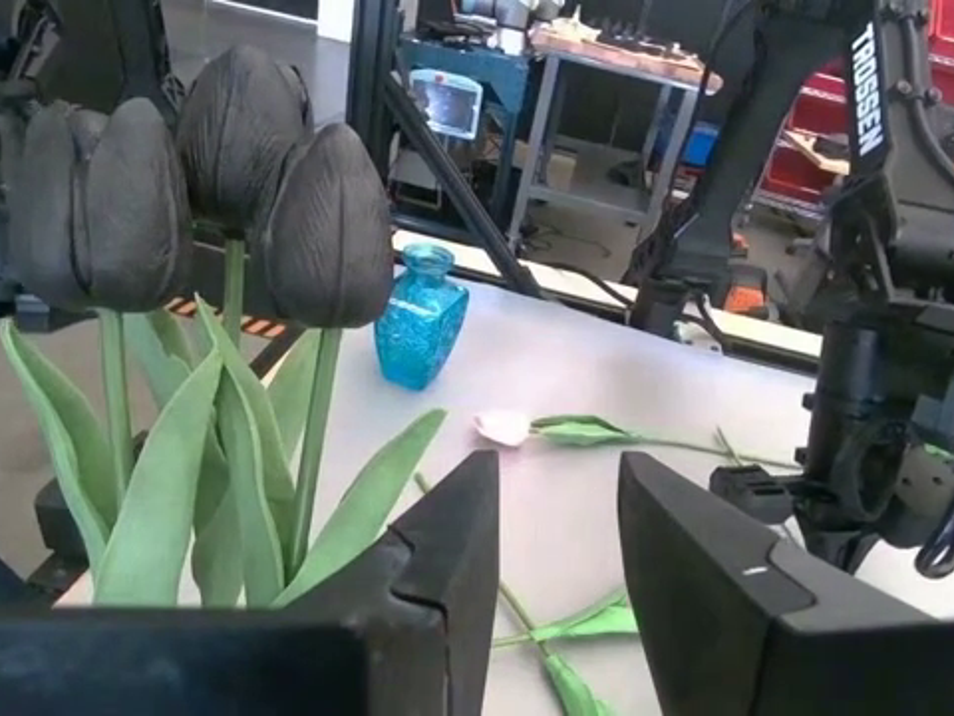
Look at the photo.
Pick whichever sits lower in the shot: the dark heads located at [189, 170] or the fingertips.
The fingertips are lower in the shot.

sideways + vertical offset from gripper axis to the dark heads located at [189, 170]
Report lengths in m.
The gripper should go 0.085 m left and 0.045 m up.

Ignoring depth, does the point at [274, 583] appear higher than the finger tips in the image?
No.

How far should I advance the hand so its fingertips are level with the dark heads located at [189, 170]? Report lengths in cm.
6.2 cm.

